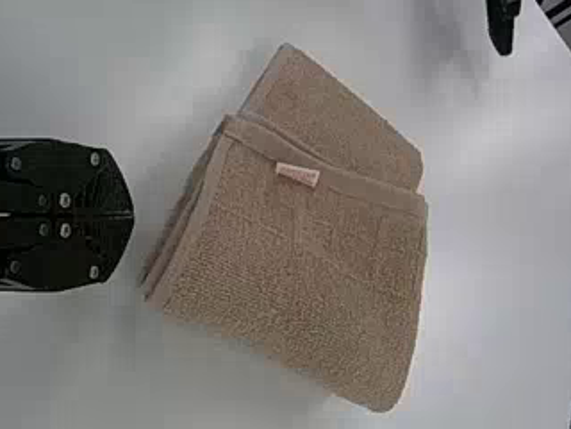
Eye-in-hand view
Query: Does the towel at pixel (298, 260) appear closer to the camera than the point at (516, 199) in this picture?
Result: Yes.
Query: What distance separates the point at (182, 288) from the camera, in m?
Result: 0.213
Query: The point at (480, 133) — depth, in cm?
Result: 52.3
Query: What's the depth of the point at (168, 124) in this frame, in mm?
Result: 278
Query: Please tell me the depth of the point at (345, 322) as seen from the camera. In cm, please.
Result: 25.5
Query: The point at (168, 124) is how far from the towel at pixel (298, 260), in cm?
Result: 13.6
